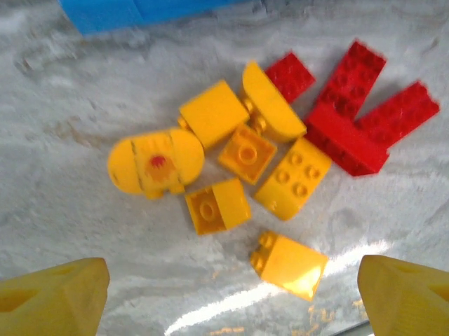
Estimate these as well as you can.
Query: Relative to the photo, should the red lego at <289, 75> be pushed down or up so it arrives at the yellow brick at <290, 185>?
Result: down
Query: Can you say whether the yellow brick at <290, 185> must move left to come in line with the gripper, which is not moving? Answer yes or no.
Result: yes
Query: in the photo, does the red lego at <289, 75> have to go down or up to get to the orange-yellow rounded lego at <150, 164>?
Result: down
